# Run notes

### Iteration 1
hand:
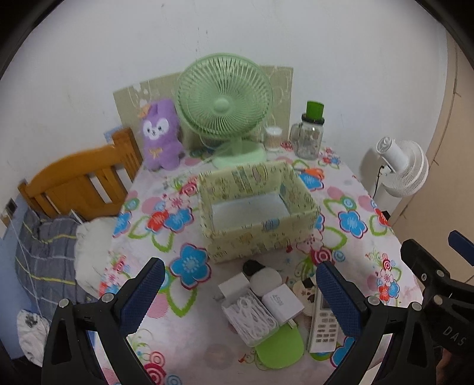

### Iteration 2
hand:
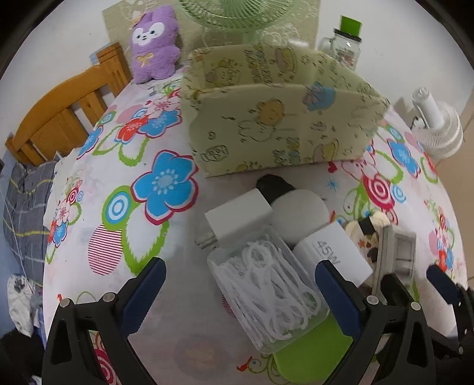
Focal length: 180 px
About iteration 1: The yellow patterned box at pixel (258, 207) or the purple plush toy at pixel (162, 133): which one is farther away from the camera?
Looks like the purple plush toy.

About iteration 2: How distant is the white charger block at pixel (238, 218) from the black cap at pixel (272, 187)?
They're about 6.5 cm apart.

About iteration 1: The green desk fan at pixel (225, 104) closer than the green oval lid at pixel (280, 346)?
no

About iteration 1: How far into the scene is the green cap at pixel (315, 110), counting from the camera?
Roughly 43.3 cm.

